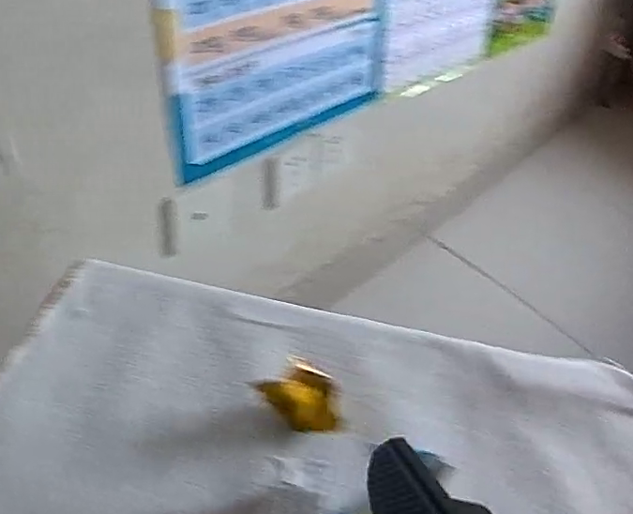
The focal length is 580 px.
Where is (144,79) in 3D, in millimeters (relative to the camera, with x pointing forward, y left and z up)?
(564, 170, 187)

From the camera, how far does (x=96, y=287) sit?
1.527ft

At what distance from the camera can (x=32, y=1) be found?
42.7 cm

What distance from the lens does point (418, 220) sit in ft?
4.072

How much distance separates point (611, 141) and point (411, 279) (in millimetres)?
1118

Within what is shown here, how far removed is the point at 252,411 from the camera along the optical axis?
1.295 ft

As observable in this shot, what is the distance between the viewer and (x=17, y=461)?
33.5cm

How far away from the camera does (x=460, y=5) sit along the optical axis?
961 mm

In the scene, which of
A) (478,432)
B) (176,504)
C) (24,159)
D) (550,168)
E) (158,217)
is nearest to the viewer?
(176,504)

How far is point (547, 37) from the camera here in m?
1.360

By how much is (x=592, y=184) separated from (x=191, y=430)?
151.1cm

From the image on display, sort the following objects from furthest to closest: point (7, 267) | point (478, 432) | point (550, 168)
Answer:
point (550, 168) > point (7, 267) > point (478, 432)

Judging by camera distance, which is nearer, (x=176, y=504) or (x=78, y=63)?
(x=176, y=504)

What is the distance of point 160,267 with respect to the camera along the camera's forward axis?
2.379 feet

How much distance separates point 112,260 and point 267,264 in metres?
0.299

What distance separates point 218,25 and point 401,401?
1.431ft

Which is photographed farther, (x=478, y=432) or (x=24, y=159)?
(x=24, y=159)

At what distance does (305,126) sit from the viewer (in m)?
0.801

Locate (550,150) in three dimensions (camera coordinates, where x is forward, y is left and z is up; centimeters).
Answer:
(164.6, -73.0, 31.6)

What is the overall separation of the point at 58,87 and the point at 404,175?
0.730m

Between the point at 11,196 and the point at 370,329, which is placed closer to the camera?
the point at 370,329

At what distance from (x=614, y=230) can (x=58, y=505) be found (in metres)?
1.473

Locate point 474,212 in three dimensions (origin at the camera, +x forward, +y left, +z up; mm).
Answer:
(1368, -388, 107)
